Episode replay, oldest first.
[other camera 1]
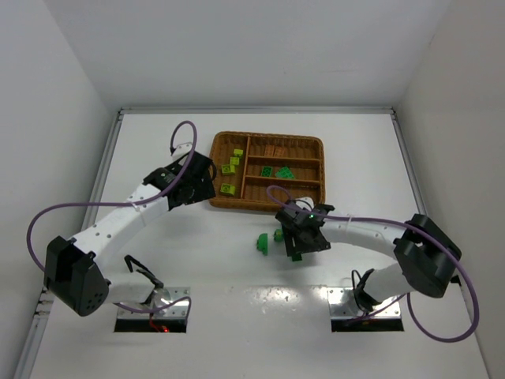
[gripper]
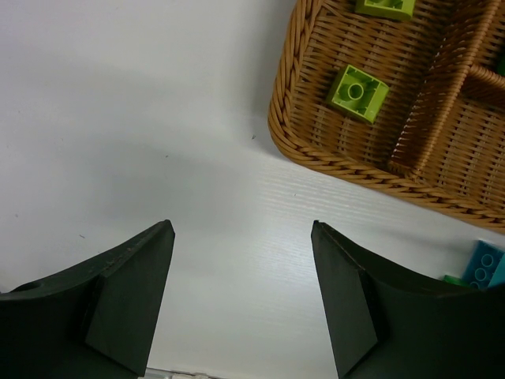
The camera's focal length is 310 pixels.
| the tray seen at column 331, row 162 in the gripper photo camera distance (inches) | 9.2 |
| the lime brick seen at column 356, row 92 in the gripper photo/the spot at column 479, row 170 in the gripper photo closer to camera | lime brick seen at column 356, row 92 in the gripper photo |
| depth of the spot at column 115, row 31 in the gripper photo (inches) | 10.1 |
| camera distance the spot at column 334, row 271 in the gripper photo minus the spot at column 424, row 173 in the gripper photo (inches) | -7.2 |
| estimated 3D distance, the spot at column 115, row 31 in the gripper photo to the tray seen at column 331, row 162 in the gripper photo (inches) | 8.2 |
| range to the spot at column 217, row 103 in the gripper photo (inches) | 10.8 |
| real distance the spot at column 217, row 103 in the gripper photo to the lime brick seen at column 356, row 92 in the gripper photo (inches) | 4.7 |
